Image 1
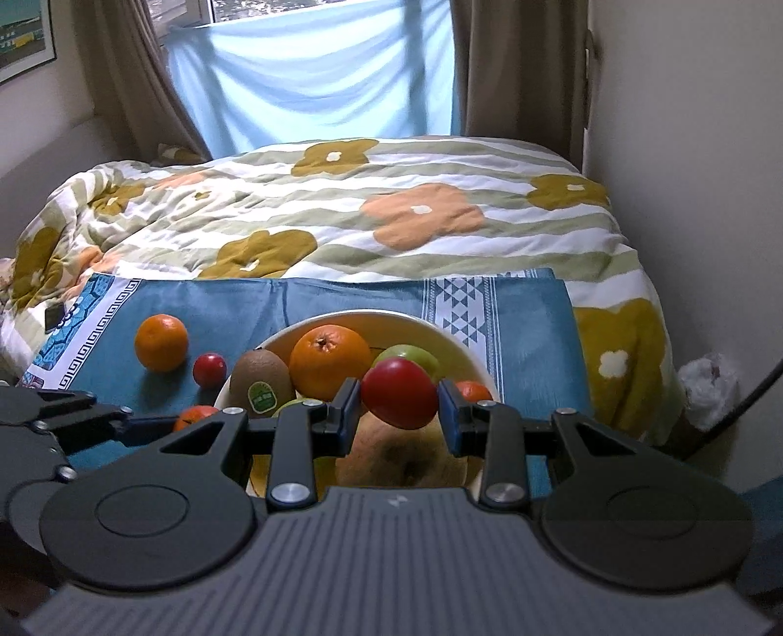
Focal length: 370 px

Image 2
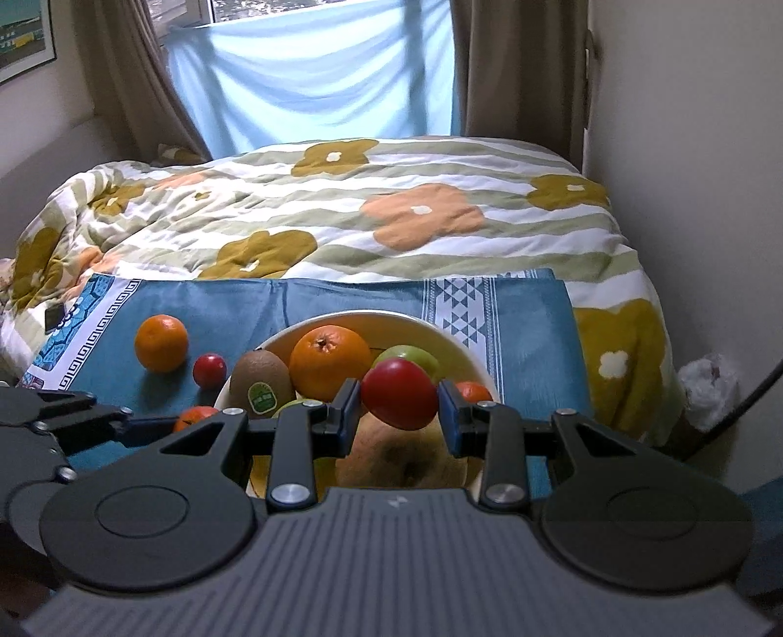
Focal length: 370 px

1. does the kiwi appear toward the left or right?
Left
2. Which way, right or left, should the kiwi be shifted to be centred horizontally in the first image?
Right
